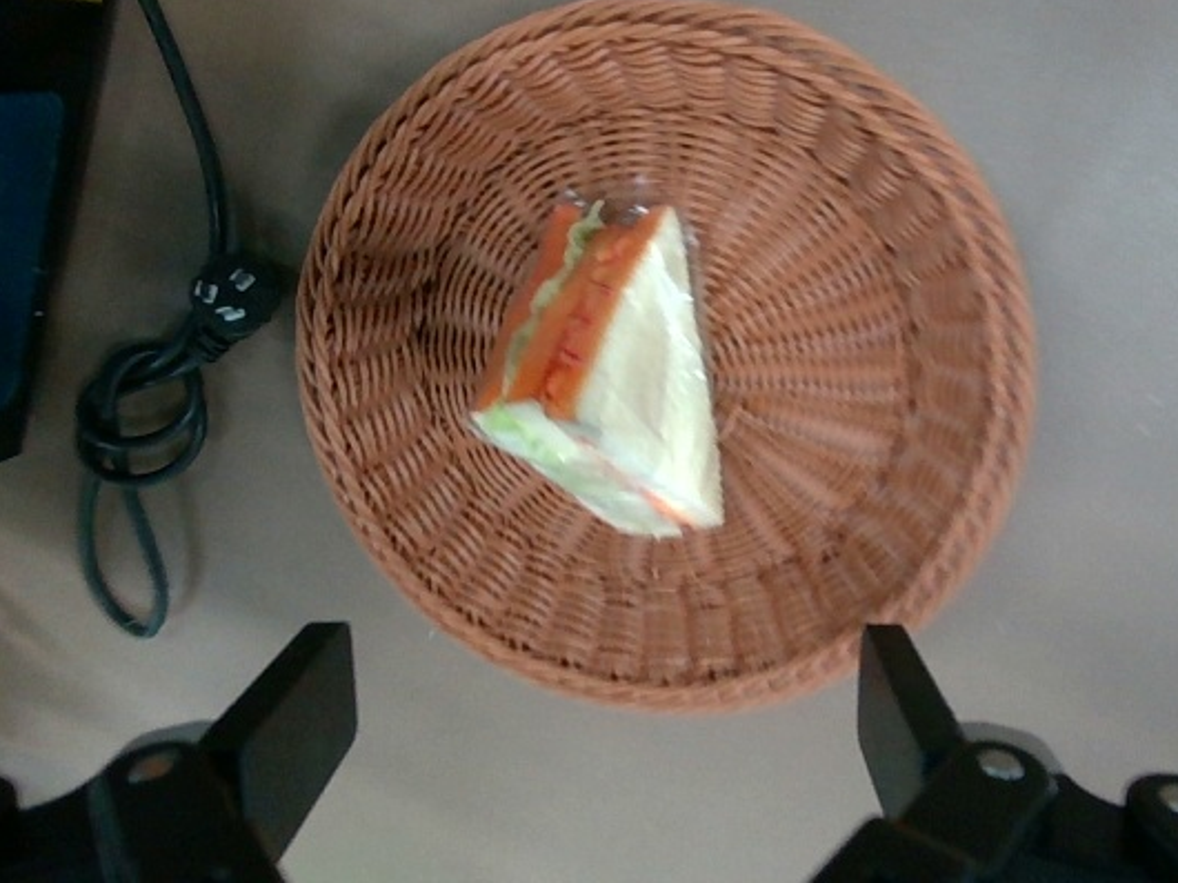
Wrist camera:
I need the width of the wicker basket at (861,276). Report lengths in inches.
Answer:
About 11.3in.
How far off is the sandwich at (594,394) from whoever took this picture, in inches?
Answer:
About 10.5in.
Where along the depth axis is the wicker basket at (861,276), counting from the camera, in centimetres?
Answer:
About 35.9cm.
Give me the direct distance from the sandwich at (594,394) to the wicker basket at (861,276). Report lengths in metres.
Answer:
About 0.145m.
